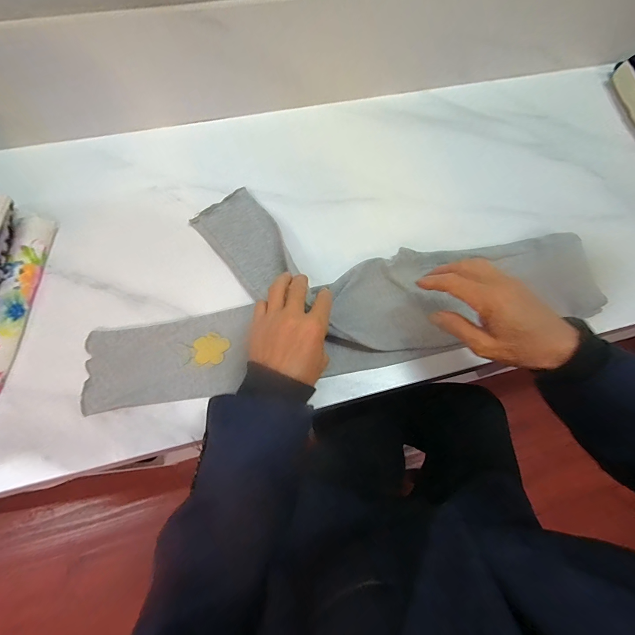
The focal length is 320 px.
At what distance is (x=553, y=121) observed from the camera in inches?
20.85

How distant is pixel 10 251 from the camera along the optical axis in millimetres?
385

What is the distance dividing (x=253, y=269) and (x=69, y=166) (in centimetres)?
30.8

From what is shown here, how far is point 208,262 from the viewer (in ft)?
1.402

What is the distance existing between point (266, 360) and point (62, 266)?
316mm

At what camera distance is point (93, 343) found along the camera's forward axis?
1.216 feet

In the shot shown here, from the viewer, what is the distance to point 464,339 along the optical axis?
0.991 ft

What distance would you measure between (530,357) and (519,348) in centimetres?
1.1

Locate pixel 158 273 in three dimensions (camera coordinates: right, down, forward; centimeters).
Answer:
(-20.8, -5.7, 41.9)

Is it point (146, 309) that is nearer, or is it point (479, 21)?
point (146, 309)

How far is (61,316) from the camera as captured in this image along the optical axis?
38.1 centimetres

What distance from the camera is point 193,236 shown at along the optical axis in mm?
437

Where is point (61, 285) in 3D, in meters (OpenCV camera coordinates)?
(-0.318, -0.039, 0.398)

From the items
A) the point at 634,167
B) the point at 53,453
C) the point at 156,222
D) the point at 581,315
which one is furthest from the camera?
the point at 634,167

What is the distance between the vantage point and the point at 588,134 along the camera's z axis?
51.7cm

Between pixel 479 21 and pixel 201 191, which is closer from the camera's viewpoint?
pixel 201 191

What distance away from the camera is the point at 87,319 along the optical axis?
382mm

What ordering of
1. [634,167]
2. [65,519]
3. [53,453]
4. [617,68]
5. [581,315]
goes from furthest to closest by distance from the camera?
[65,519] > [617,68] > [634,167] > [581,315] > [53,453]

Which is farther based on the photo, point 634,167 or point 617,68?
point 617,68

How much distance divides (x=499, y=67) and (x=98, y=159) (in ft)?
2.307

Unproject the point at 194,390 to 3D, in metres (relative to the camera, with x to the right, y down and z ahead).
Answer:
(-0.139, 0.082, 0.360)

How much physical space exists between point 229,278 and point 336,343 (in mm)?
163

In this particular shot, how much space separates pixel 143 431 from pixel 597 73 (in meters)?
0.925
